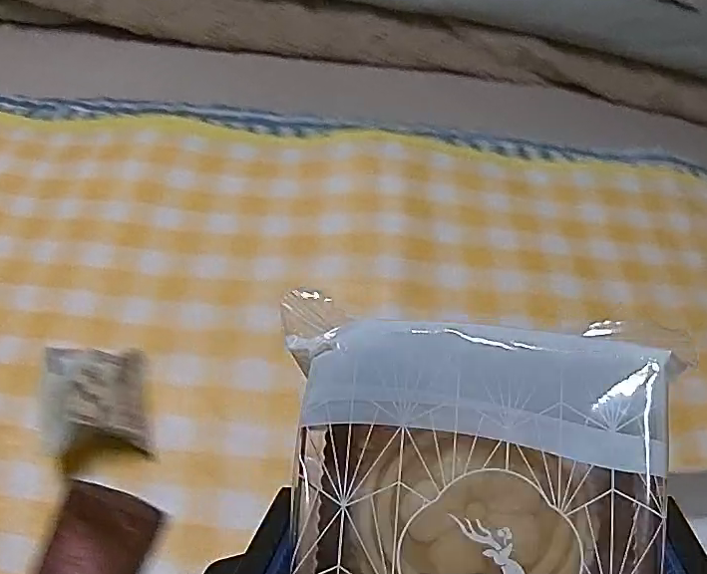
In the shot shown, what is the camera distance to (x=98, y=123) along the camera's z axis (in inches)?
19.70

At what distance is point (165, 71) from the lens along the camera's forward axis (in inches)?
24.05

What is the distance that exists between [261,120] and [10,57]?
0.339m

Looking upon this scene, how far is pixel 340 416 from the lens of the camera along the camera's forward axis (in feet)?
0.354

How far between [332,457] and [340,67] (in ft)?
1.974

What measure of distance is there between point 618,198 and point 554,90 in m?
0.229

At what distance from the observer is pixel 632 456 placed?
0.309ft

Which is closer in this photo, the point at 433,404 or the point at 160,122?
the point at 433,404

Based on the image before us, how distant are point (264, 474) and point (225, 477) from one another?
0.068ft

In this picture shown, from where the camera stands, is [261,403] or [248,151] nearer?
[261,403]

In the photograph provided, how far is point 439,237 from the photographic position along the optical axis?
43.9 centimetres

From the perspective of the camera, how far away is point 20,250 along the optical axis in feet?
1.323

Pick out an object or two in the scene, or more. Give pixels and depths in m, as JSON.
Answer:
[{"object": "pastry packet", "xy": [487, 528], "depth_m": 0.095}]

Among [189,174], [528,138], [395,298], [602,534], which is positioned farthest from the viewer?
[528,138]

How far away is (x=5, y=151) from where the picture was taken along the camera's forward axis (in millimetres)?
464

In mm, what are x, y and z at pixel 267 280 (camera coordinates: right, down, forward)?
(-55, -4, 406)

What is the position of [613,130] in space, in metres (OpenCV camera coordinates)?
(0.269, -0.172, 0.620)

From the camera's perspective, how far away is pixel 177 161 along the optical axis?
477mm
